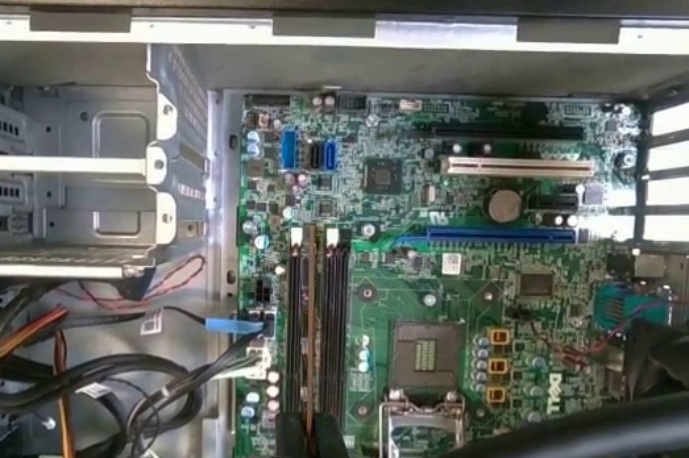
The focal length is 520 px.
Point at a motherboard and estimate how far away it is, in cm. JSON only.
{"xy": [428, 245], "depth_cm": 31.9}
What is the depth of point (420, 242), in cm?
31.9
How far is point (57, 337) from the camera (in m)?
0.32
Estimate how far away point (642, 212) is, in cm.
31.5
